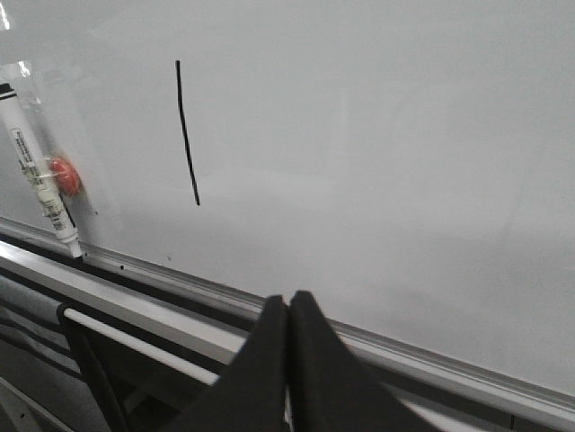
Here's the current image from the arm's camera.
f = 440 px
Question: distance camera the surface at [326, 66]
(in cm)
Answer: Roughly 18.2 cm

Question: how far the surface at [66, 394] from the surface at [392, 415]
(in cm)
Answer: Roughly 69.9 cm

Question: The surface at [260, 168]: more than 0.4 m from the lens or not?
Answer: No

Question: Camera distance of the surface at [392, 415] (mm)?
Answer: Roughly 64 mm

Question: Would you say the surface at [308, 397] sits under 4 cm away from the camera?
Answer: No

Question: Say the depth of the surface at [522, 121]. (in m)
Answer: Roughly 0.152 m

